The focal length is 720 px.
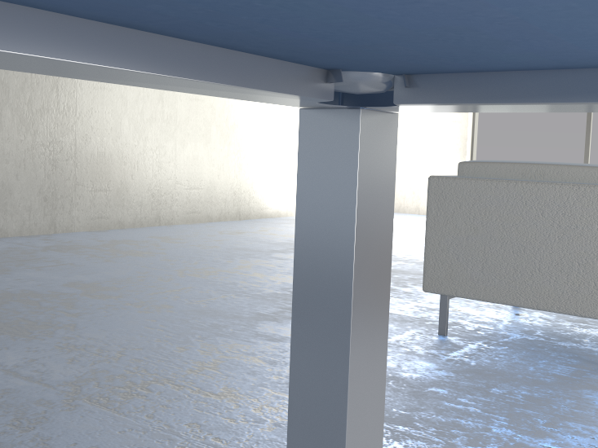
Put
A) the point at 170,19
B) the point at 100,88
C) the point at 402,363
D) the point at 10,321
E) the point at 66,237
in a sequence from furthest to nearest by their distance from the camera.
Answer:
the point at 100,88 → the point at 66,237 → the point at 10,321 → the point at 402,363 → the point at 170,19

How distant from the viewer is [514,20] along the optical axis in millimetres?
509

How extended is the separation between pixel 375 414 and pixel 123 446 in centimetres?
77

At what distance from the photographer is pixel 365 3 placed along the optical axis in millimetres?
476

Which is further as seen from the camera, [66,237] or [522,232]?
[66,237]

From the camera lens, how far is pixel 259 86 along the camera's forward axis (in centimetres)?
76

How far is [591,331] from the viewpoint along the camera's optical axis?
2.83 meters

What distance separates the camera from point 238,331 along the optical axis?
2.64m

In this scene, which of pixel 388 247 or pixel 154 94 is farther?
pixel 154 94

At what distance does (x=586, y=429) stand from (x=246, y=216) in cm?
542

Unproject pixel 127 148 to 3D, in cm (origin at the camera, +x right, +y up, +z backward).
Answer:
(-137, 60, -582)

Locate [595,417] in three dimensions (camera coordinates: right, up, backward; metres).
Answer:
(0.77, -0.50, -1.87)

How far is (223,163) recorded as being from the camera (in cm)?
670

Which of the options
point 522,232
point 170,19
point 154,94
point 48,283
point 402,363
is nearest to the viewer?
point 170,19

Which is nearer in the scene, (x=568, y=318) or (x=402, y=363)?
(x=402, y=363)

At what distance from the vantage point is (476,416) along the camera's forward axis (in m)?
1.85

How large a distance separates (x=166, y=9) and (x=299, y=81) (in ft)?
0.99

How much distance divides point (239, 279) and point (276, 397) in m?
1.79

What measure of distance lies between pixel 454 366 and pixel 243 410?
2.55 feet

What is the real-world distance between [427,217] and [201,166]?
160 inches

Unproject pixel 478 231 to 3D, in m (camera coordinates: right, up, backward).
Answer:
(0.64, -0.03, -2.55)

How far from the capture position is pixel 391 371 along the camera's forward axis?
222 centimetres

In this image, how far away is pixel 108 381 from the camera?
2040 mm
